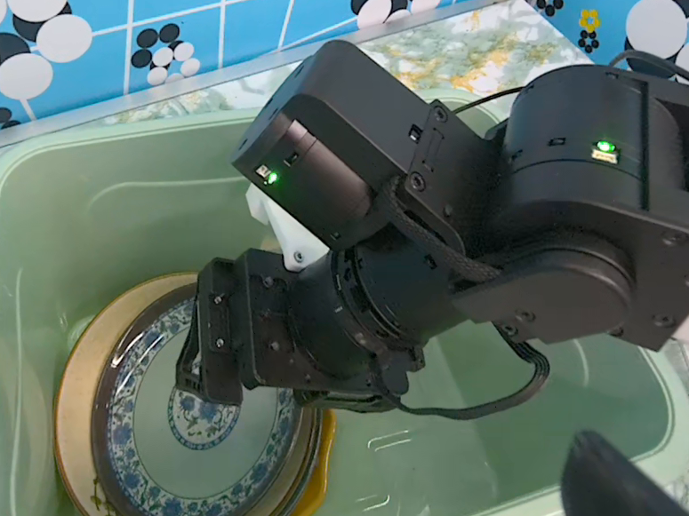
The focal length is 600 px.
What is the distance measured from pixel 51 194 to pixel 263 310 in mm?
168

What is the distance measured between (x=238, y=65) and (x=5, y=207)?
0.460m

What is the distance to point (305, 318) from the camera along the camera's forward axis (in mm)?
304

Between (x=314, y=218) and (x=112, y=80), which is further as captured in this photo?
(x=112, y=80)

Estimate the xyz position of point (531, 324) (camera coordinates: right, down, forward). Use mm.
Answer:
(62, 19, 223)

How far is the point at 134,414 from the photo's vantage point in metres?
0.437

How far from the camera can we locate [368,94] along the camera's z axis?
22.3 centimetres

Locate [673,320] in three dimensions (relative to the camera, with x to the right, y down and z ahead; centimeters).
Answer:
(9.7, 1.5, 20.3)

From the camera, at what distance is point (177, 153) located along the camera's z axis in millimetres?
384

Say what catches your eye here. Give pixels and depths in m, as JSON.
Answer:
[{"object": "blue-white plate", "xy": [199, 456], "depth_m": 0.437}]

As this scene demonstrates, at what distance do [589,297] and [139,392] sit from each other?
340 mm

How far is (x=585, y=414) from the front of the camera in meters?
0.417

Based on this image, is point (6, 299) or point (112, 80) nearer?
point (6, 299)

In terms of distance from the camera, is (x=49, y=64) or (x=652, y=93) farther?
(x=49, y=64)

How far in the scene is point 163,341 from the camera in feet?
1.514

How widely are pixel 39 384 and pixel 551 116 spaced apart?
341 millimetres

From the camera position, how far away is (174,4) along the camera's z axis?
0.607 meters

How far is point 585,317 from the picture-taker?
206 millimetres
